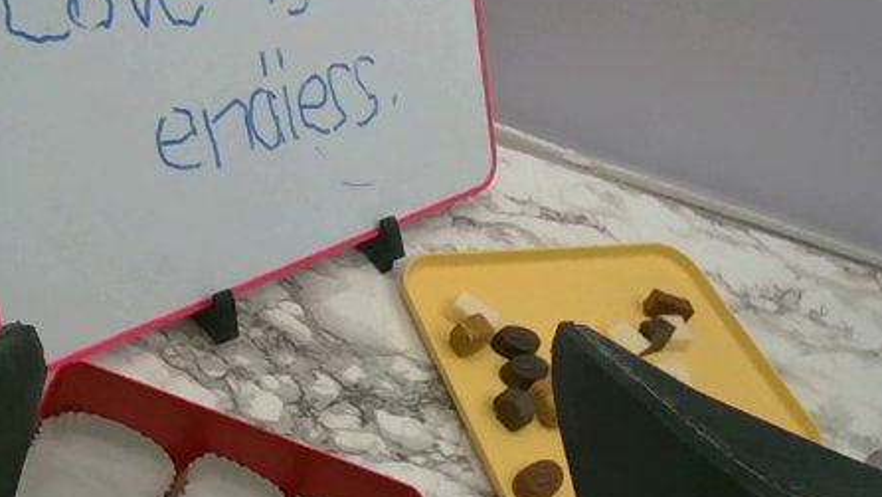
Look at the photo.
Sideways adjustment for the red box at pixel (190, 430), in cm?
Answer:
left: 6.8 cm
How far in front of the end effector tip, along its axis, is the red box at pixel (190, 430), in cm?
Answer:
12.9 cm
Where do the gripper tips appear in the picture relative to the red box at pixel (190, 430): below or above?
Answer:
above
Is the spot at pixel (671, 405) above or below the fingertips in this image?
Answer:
below
